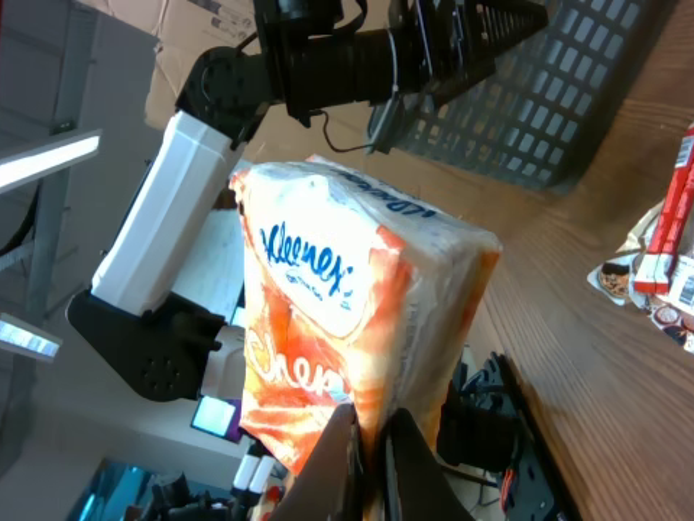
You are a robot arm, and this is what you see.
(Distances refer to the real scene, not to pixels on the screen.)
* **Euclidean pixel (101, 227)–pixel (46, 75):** 44.2 in
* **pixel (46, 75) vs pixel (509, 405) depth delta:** 102.1 in
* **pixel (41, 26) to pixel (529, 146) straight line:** 136.9 in
